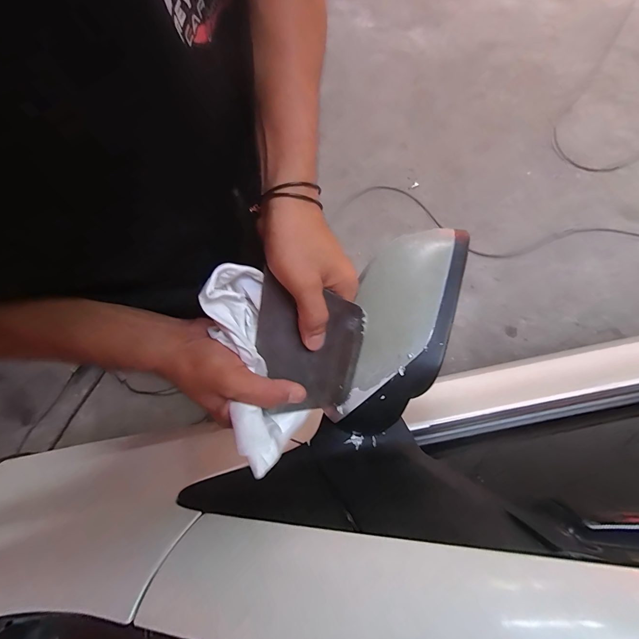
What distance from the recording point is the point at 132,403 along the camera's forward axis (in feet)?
4.38

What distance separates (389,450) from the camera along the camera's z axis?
14.33 inches

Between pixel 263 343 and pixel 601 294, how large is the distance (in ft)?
5.66

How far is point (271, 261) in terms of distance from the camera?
0.26 meters

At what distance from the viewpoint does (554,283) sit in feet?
4.99

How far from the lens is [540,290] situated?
1.53 meters

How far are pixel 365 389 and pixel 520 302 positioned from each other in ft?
4.83

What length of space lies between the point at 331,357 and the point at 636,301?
5.695 feet

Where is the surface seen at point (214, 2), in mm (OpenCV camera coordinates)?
(-67, -201, 201)

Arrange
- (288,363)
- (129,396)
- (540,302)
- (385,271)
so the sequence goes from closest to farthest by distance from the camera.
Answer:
(288,363) < (385,271) < (129,396) < (540,302)

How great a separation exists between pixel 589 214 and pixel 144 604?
6.938 feet

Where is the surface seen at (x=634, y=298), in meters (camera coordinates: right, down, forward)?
(1.344, -0.090, 1.422)

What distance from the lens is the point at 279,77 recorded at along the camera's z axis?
25.8 centimetres

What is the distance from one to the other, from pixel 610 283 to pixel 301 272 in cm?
177.5

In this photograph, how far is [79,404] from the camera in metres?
1.33

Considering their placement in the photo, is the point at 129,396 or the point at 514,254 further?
the point at 514,254

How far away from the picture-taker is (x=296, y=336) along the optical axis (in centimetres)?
30.2

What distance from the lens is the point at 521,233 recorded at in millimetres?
1653

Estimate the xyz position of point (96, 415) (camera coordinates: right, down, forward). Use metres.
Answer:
(-0.881, 0.380, 1.314)

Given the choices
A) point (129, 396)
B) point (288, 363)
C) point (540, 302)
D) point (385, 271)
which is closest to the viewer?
point (288, 363)

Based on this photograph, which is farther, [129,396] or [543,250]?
[543,250]

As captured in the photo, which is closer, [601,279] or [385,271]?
[385,271]

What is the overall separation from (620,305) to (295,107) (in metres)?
1.75
